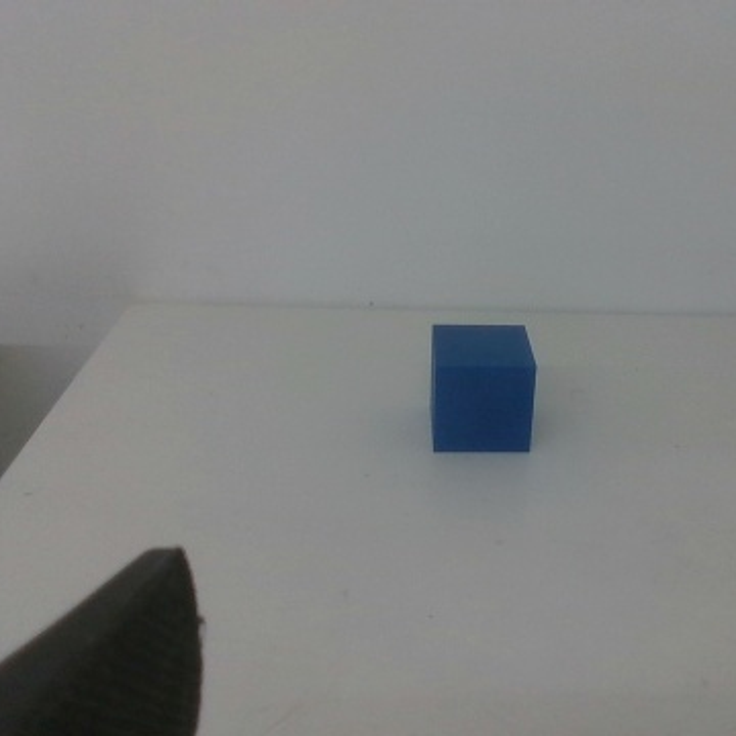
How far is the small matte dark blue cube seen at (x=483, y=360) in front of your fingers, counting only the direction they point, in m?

0.341

